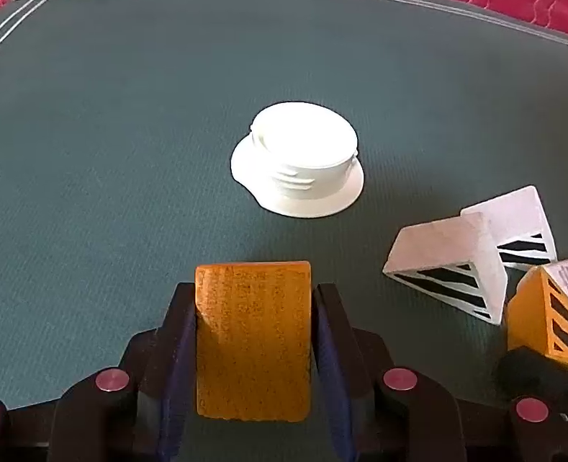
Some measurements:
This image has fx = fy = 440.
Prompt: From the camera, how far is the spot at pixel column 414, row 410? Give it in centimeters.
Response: I'd estimate 7.3cm.

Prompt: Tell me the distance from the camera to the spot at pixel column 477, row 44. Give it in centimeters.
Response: 37.4cm, roughly.

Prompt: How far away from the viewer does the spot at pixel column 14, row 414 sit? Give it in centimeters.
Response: I'd estimate 7.2cm.

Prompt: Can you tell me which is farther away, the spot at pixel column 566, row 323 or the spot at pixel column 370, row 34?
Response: The spot at pixel column 370, row 34, I'd say.

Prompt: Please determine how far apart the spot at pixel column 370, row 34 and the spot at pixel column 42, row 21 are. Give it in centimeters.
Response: It comes to 28.1cm.

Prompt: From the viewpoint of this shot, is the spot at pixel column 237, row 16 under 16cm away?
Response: no

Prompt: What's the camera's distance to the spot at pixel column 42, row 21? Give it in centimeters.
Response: Roughly 30.0cm from the viewpoint.

